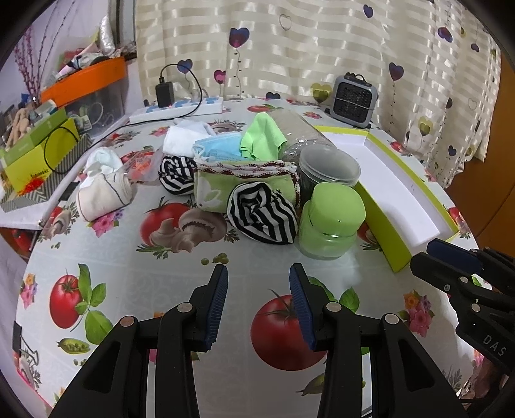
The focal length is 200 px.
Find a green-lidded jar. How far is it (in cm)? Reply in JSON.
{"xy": [331, 218], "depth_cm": 14.4}
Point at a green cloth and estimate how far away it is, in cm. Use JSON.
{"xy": [261, 141], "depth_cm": 25.1}
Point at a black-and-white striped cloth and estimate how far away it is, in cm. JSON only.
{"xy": [258, 211], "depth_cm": 17.2}
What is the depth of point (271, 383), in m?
0.11
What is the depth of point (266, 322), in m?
0.15
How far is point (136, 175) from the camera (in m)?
0.22
